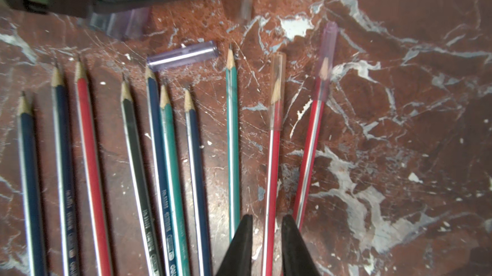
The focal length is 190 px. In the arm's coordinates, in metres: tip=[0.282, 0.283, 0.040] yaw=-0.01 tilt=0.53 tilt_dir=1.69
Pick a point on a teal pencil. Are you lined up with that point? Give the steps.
Teal pencil: at (231, 66)
Going straight down, the gripper lands at: (270, 201)
Offset right in the picture ~ -0.026 m
Offset up in the picture ~ 0.082 m
Picture right, in the arm's axes = (cos(yaw), sin(yaw)) = (cos(-0.01), sin(-0.01)) = (1.000, -0.010)
Picture up, in the arm's axes = (-sin(yaw), cos(yaw)) = (0.010, 1.000)
Move = offset right * picture right + offset up * picture up = -0.026 * (1.000, -0.010) + 0.082 * (0.010, 1.000) = (-0.025, 0.082) m
New position = tip + move = (0.282, 0.283) + (-0.025, 0.082) = (0.257, 0.365) m
Distance to move = sqrt((-0.025)**2 + 0.082**2) = 0.086 m
Lined up (within 0.02 m)? 0.086 >= 0.02, so no
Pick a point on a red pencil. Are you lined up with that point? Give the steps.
Red pencil: at (104, 265)
Going straight down, the gripper lands at: (270, 201)
Offset right in the picture ~ -0.111 m
Offset up in the picture ~ -0.042 m
Picture right, in the arm's axes = (cos(yaw), sin(yaw)) = (cos(-0.01), sin(-0.01)) = (1.000, -0.010)
Picture up, in the arm's axes = (-sin(yaw), cos(yaw)) = (0.010, 1.000)
Move = offset right * picture right + offset up * picture up = -0.111 * (1.000, -0.010) + (-0.042) * (0.010, 1.000) = (-0.111, -0.041) m
New position = tip + move = (0.282, 0.283) + (-0.111, -0.041) = (0.171, 0.242) m
Distance to move = sqrt((-0.111)**2 + (-0.041)**2) = 0.118 m
Lined up (within 0.02 m)? 0.118 >= 0.02, so no
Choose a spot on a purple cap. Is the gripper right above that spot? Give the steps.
Purple cap: at (199, 52)
Going straight down, the gripper lands at: (270, 201)
Offset right in the picture ~ -0.046 m
Offset up in the picture ~ 0.090 m
Picture right, in the arm's axes = (cos(yaw), sin(yaw)) = (cos(-0.01), sin(-0.01)) = (1.000, -0.010)
Picture up, in the arm's axes = (-sin(yaw), cos(yaw)) = (0.010, 1.000)
Move = offset right * picture right + offset up * picture up = -0.046 * (1.000, -0.010) + 0.090 * (0.010, 1.000) = (-0.045, 0.090) m
New position = tip + move = (0.282, 0.283) + (-0.045, 0.090) = (0.237, 0.373) m
Distance to move = sqrt((-0.045)**2 + 0.090**2) = 0.101 m
Lined up (within 0.02 m)? 0.101 >= 0.02, so no
